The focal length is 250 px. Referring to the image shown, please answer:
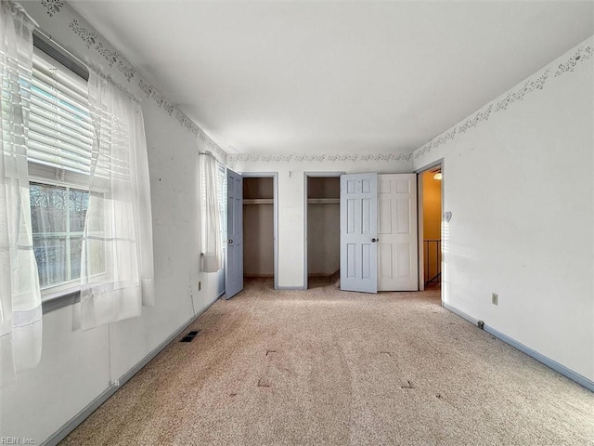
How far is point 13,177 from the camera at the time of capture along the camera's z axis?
1.08m

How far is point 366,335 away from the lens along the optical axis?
268cm

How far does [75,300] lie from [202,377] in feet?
3.51

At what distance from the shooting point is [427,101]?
8.91ft

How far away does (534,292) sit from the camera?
2225 mm

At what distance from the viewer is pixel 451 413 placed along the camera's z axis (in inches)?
62.6

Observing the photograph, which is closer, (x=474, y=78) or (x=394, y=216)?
(x=474, y=78)

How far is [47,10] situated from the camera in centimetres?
139

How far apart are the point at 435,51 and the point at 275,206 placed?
326cm

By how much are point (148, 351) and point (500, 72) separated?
3.98 m

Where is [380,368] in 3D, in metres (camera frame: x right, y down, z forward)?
(0.70, 1.22, 2.07)

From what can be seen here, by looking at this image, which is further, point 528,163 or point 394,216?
point 394,216

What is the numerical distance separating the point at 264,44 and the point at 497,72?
6.76ft

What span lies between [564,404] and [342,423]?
1.53 metres

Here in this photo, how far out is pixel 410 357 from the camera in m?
2.24

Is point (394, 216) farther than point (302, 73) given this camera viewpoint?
Yes

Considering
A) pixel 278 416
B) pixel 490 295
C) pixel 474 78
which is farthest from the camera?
pixel 490 295

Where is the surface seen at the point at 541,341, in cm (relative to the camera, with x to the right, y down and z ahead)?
(214, 103, 216)

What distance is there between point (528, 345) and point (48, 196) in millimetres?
3862

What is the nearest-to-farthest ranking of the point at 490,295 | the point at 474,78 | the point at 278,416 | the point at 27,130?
1. the point at 27,130
2. the point at 278,416
3. the point at 474,78
4. the point at 490,295

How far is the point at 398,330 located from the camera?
2816mm

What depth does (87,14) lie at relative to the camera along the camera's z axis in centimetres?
156

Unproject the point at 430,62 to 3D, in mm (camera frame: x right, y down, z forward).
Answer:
(1100, -1322, 2041)
